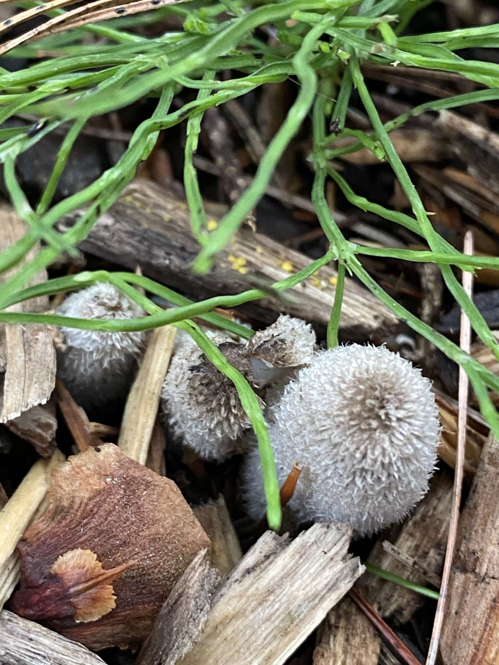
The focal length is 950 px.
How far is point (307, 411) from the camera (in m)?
0.099
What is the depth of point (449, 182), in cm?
13.1
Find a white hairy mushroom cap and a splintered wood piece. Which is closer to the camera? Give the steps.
White hairy mushroom cap: at (352, 439), depth ≈ 9.6 cm
Splintered wood piece: at (254, 257), depth ≈ 12.5 cm
Compare the depths: 9.6 < 12.5
Closer: white hairy mushroom cap
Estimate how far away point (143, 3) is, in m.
0.111
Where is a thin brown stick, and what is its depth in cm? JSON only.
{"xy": [75, 418], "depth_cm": 11.2}
